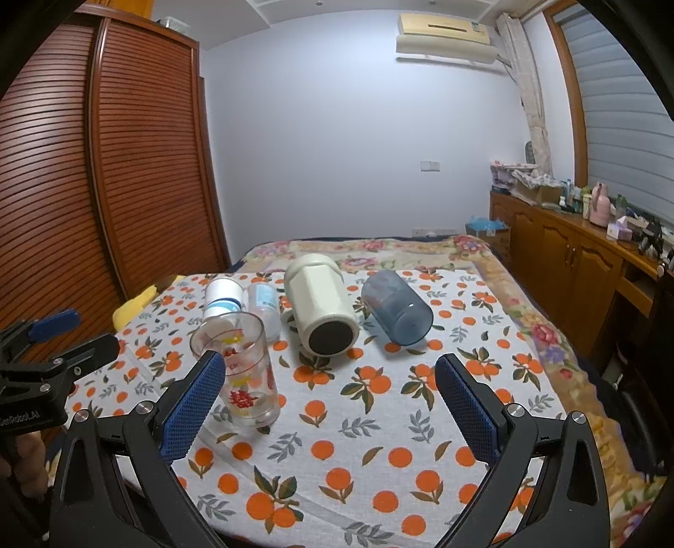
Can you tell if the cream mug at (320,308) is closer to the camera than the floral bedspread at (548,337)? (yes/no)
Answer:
Yes
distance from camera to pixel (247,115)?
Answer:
Maybe 188.2 centimetres.
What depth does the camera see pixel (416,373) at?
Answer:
I'd say 27.0 centimetres.
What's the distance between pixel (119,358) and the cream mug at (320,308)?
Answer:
About 34.5 centimetres apart.
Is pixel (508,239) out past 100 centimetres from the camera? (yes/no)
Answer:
Yes
